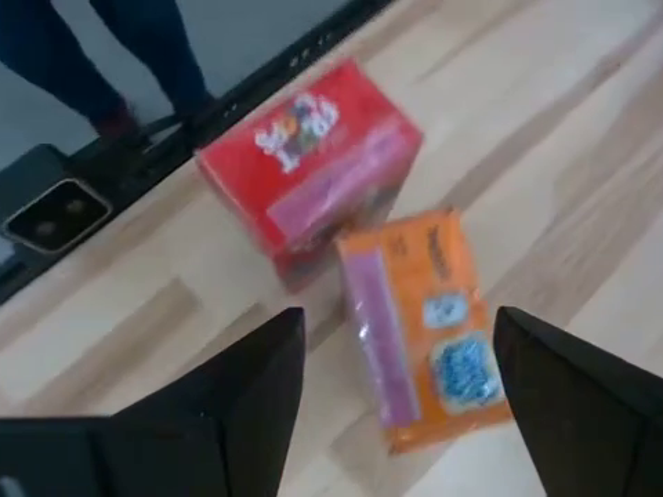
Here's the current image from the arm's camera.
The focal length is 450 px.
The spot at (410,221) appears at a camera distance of 14.8 centimetres.
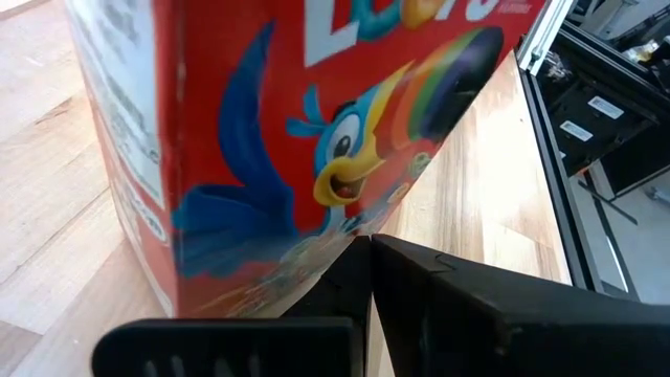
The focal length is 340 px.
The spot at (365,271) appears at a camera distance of 7.6 centimetres.
